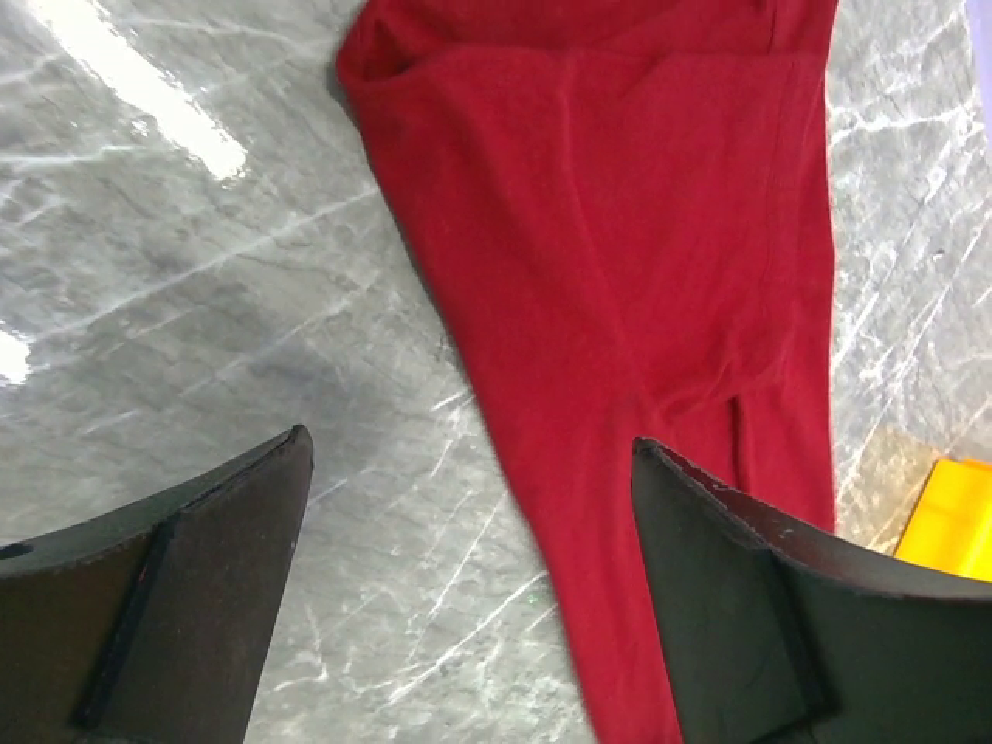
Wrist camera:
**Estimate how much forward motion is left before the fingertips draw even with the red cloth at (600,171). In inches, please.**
6.9

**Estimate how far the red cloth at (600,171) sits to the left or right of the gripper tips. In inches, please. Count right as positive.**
2.1

